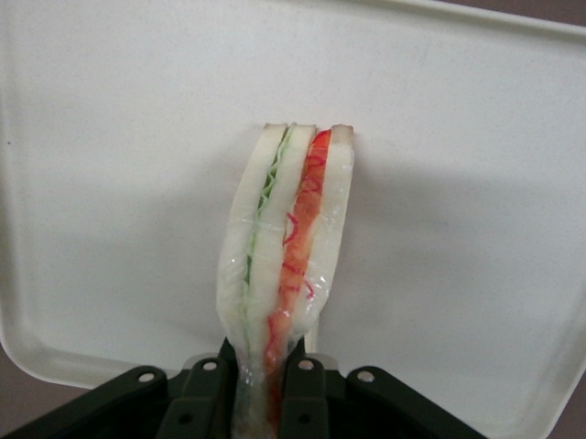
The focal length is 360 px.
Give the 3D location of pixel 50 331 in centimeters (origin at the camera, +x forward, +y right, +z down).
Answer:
(24.8, -17.2, 7.6)

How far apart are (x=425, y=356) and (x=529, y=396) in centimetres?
8.1

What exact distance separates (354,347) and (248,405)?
13.4cm

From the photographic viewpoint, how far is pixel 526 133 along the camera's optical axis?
0.621 feet

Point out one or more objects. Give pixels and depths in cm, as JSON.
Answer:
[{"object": "cream-beige tray", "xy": [476, 183], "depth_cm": 19.9}, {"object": "sandwich", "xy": [288, 248], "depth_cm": 13.4}]

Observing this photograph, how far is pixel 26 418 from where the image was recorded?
27.7 centimetres

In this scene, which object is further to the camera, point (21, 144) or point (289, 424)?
point (21, 144)

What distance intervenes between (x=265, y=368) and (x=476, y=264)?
15.5cm

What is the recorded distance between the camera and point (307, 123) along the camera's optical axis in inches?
7.63

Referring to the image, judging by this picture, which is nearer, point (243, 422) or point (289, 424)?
point (289, 424)

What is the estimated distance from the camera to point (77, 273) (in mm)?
232

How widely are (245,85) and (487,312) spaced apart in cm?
20.1

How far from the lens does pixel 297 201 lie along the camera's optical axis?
0.476ft

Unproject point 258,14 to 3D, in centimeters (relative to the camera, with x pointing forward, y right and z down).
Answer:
(17.8, -1.9, -10.6)

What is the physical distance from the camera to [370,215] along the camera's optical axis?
20.9 centimetres

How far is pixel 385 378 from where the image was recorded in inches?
4.26

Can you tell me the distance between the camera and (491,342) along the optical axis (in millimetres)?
232

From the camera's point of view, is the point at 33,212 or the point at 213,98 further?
the point at 33,212
